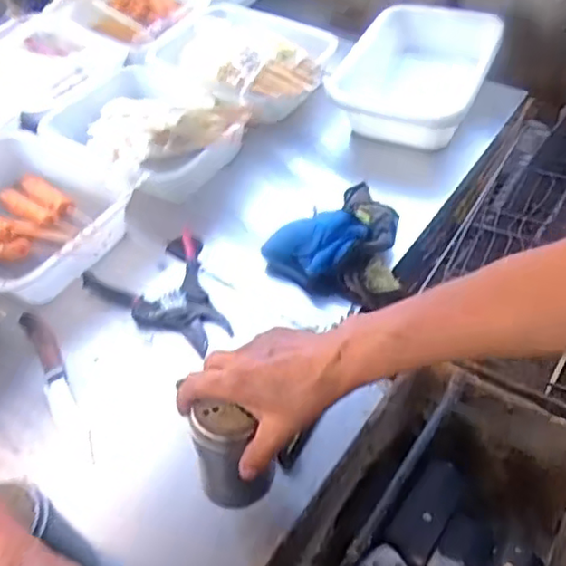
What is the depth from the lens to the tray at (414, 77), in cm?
97.6
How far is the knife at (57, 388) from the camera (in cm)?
69.2
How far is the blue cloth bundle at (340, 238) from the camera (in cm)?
77.5
